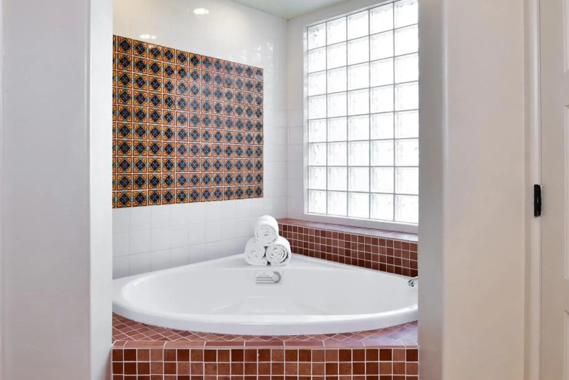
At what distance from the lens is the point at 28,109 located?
1.39 m

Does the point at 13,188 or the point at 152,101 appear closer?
the point at 13,188

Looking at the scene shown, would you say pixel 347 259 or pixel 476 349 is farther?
pixel 347 259

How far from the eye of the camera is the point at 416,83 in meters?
2.94

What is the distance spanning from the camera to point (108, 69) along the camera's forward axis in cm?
155

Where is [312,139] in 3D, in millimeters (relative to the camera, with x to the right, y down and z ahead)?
(211, -413, 3520)

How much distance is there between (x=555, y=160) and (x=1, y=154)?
5.71ft

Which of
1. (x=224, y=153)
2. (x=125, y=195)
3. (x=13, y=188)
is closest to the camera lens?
(x=13, y=188)

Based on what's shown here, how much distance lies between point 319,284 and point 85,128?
1.85 m

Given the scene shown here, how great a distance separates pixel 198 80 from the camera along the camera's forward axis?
293 centimetres

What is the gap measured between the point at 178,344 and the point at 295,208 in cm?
203

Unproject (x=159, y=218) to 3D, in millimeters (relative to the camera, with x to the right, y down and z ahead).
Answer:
(-808, 181, 2771)

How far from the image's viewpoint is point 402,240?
2.67 m

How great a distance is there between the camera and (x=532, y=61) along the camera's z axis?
1.44 metres

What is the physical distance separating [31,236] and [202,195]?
1.63 m

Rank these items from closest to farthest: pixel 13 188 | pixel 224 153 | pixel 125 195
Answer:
pixel 13 188, pixel 125 195, pixel 224 153

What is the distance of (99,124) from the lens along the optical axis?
4.89ft

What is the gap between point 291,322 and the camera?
1791 mm

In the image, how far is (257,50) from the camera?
333 cm

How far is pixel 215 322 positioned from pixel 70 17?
1.25m

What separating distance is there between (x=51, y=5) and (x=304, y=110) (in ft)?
7.62

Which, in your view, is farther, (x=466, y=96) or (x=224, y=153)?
(x=224, y=153)

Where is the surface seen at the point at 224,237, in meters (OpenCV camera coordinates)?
(-0.44, 0.34, 3.18)
